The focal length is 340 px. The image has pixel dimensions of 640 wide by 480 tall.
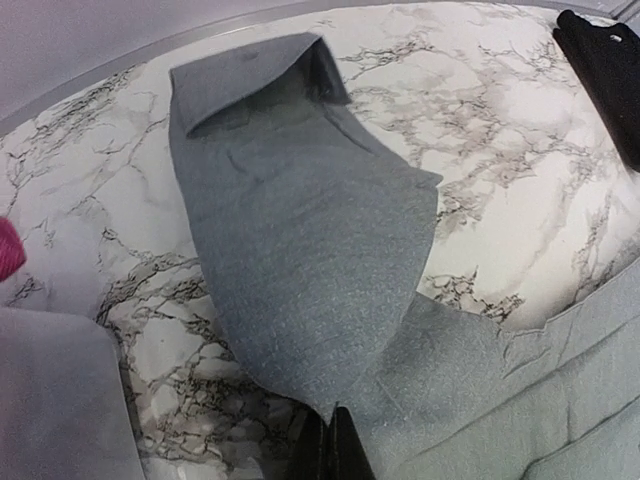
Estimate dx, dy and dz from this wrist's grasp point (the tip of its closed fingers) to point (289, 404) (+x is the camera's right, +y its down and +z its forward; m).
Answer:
(-0.027, 0.059, 0.129)

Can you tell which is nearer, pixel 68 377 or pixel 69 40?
pixel 68 377

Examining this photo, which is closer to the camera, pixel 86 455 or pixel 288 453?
pixel 86 455

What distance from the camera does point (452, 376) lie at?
19.6 centimetres

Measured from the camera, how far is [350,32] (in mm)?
274

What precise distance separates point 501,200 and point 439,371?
0.162 meters

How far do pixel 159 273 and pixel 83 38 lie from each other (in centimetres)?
23.3

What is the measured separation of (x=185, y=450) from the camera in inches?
8.08

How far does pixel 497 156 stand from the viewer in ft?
0.897

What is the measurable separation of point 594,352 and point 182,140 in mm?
387

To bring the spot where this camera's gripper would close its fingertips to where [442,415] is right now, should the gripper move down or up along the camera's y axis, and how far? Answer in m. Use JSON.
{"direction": "down", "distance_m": 0.057}

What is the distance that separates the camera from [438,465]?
0.658 ft

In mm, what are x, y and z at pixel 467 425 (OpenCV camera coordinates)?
(99, 125, 200)

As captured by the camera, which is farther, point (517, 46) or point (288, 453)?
point (517, 46)

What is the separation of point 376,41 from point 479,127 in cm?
12.6

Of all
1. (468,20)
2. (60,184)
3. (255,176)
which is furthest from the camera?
(468,20)

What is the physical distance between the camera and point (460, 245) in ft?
0.837

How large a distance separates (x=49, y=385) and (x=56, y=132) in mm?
235

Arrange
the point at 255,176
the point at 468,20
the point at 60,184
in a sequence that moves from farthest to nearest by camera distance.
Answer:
the point at 468,20, the point at 60,184, the point at 255,176

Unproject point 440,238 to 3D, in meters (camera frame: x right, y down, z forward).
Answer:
(0.089, -0.006, 0.253)

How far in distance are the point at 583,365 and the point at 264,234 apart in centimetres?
29.5

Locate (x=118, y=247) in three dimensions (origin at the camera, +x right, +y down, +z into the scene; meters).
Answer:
(-0.156, 0.001, 0.221)

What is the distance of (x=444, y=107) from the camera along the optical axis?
274 mm

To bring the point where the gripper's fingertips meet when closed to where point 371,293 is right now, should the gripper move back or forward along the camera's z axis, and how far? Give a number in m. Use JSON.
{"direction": "forward", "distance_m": 0.091}

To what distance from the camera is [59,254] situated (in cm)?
21.3

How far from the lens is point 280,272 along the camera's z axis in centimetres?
18.5

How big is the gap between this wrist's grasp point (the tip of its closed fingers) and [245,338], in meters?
0.100
